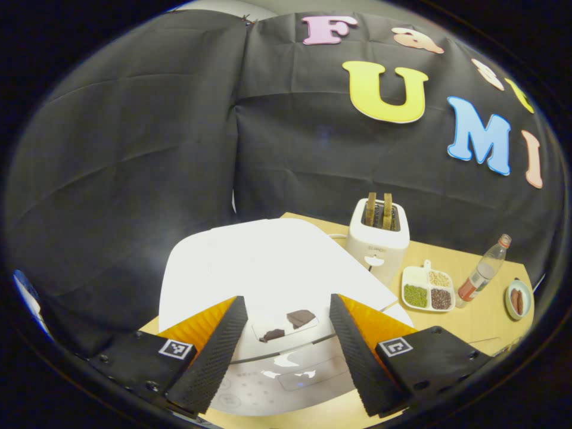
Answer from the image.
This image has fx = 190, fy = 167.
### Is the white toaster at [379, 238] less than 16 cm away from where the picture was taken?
no

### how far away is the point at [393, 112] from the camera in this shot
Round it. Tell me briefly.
Approximately 50 cm.

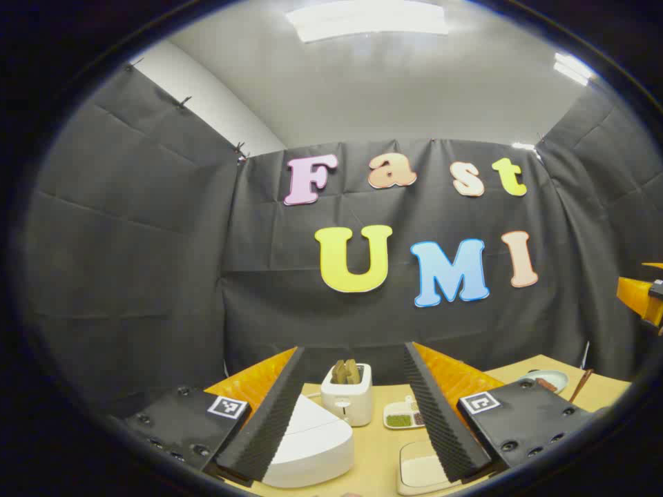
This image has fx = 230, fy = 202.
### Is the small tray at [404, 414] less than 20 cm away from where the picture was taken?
no

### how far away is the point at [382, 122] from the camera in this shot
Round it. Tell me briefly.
Approximately 221 cm.

